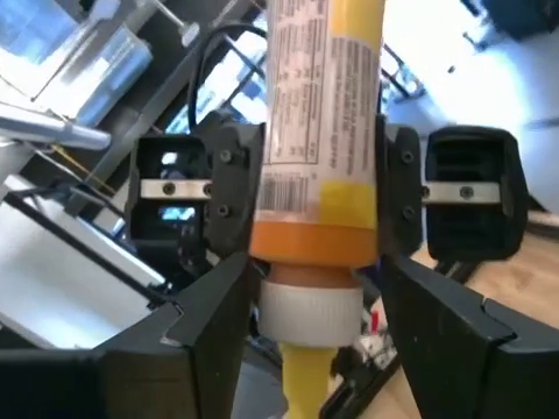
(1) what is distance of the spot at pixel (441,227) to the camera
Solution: 18.2 centimetres
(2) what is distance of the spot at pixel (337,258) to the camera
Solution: 9.9 centimetres
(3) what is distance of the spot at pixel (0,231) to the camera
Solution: 359.7 centimetres
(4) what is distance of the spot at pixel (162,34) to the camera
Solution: 388.4 centimetres
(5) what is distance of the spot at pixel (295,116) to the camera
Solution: 10.4 centimetres
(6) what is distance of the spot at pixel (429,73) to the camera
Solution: 425.4 centimetres
